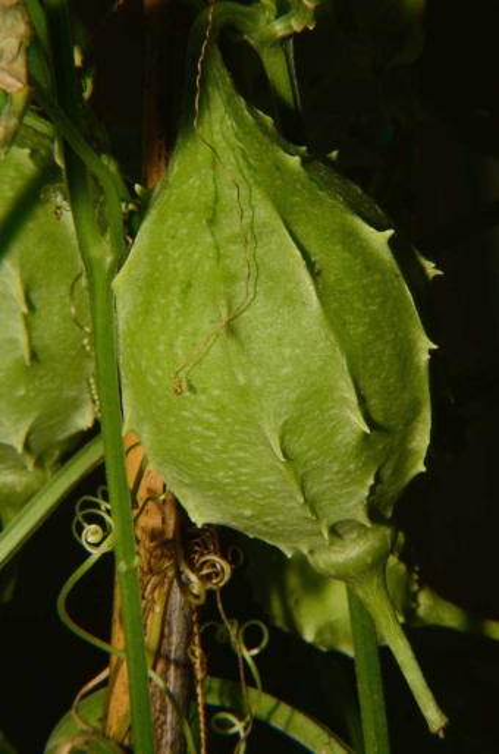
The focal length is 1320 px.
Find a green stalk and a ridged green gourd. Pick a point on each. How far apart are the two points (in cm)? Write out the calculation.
Green stalk: pixel (398, 643), depth ≈ 16.1 cm
Ridged green gourd: pixel (273, 349), depth ≈ 14.2 cm
Offset in the image plane ≈ 3.9 cm
Depth offset = 16.1 − 14.2 = 1.9 cm
Straight-line distance = √(offset in the image plane² + depth offset²) = √(3.9² + 1.9²) = 4.3 cm
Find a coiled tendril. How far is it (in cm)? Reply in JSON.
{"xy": [93, 527], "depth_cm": 17.2}
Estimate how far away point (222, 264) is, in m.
0.142
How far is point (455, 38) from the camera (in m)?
0.212
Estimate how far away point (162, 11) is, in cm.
17.0
